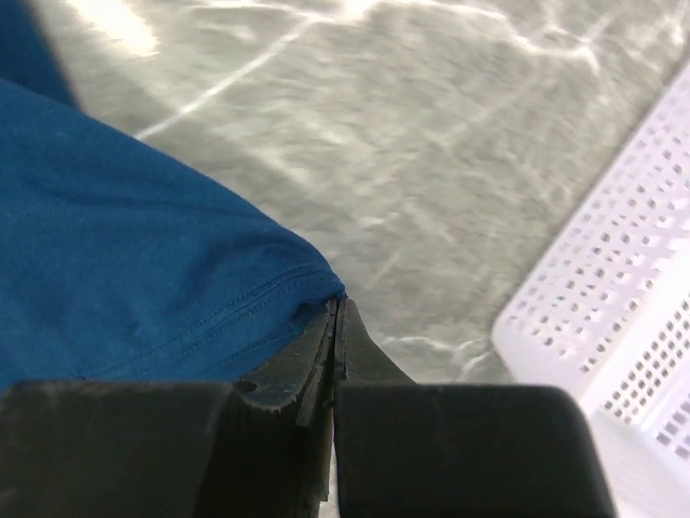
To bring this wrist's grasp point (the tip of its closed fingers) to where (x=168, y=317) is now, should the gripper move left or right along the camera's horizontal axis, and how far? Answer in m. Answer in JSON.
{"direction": "left", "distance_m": 0.075}

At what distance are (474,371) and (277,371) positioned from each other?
0.224 meters

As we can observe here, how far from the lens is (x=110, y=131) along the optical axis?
163mm

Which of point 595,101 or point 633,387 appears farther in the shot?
point 633,387

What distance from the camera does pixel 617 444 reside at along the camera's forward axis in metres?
0.347

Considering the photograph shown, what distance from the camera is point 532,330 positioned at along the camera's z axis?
0.778 feet

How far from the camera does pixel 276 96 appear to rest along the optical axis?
19.6cm

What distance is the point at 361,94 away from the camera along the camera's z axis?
20.8 cm

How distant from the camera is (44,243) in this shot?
0.545 ft

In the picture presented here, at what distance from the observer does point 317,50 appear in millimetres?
196

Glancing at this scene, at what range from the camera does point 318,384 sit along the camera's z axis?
0.076 metres

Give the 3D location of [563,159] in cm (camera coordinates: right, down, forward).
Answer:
(12.7, -5.9, 25.5)

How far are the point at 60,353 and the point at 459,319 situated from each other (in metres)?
0.209

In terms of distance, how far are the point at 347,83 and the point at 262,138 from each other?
4.9 cm

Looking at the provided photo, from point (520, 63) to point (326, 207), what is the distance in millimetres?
133

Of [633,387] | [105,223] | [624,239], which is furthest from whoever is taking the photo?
[633,387]

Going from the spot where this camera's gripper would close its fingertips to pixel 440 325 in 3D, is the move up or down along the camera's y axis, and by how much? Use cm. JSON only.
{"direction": "down", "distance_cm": 2.3}

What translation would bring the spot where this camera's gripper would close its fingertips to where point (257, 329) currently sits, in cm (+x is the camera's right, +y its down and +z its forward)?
(-3.5, 1.2, 3.1)

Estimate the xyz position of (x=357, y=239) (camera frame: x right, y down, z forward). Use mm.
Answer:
(2, -10, 227)

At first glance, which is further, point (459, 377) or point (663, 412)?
point (663, 412)

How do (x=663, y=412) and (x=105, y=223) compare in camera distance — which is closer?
(x=105, y=223)

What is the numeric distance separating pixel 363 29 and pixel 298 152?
0.066m

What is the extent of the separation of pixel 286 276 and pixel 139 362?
0.077 meters

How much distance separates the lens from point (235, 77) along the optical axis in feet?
0.619

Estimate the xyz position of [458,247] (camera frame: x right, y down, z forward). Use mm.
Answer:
(62, -5, 249)

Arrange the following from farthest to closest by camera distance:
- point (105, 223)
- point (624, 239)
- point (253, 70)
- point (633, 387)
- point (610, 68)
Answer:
point (633, 387)
point (610, 68)
point (624, 239)
point (253, 70)
point (105, 223)

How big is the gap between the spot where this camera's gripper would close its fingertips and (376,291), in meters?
0.092
